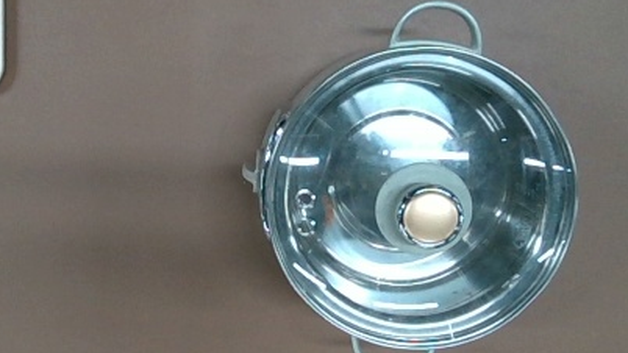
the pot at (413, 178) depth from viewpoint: 44 cm
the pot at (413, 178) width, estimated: 24 cm
